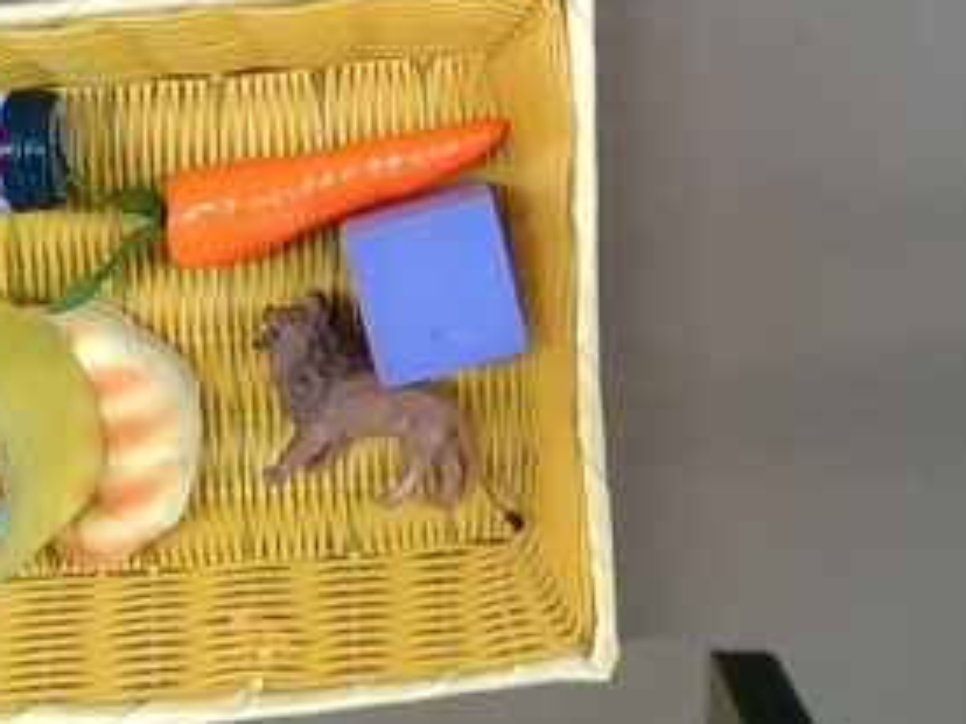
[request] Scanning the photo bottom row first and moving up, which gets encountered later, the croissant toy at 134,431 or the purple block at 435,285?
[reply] the purple block
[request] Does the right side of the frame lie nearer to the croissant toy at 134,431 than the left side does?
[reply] no
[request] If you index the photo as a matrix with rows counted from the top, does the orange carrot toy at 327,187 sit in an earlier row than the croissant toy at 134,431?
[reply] yes
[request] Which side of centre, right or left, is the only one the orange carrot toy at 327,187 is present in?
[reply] left
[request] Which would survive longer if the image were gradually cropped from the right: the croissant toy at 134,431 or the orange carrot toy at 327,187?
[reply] the croissant toy
